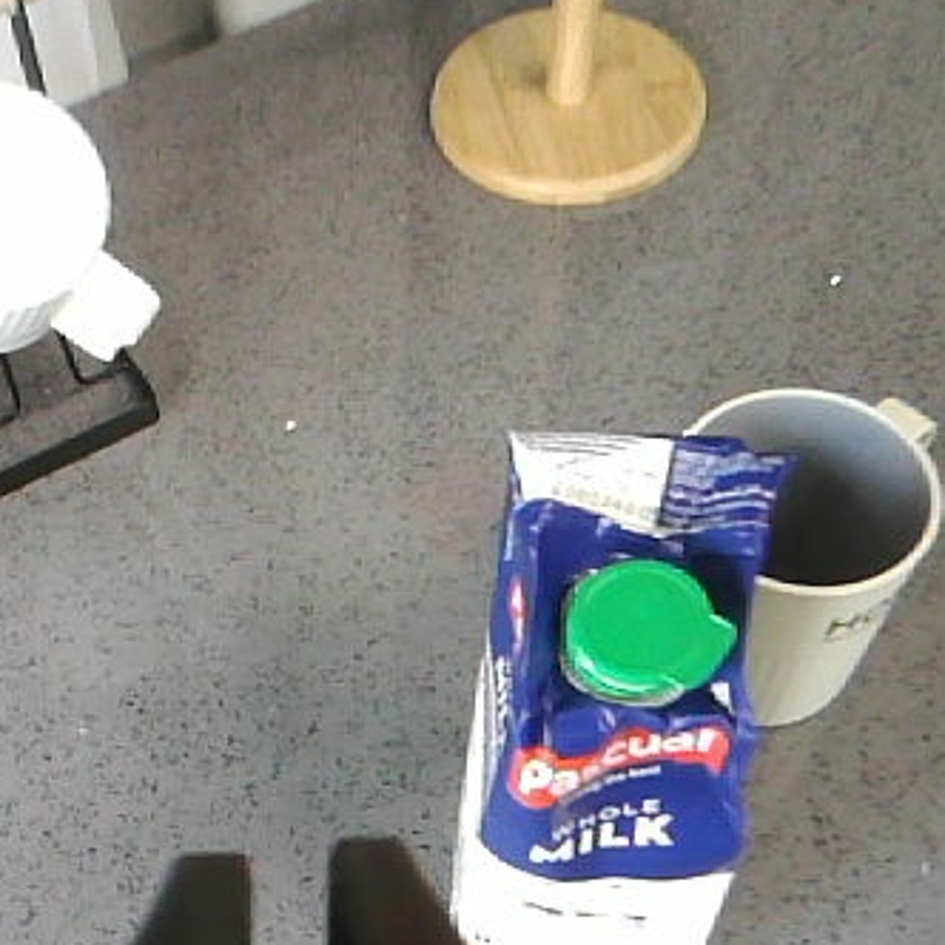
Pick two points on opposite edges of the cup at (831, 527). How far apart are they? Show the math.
True span ≈ 9.3 cm
Endpoints: (800, 387), (861, 657)
Span in pixels = √((861 − 800)² + (657 − 387)²) = 277 px
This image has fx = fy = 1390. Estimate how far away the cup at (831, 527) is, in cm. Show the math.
Depth = focal length × true span / span in pixels = 1390 × 9.3 / 277 = 46.7 cm
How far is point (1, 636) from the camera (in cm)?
55.7
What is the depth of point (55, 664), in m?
0.55
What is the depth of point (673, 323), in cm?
62.4
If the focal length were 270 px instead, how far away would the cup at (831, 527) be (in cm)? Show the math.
Depth = focal length × true span / span in pixels = 270 × 9.3 / 277 = 9.1 cm
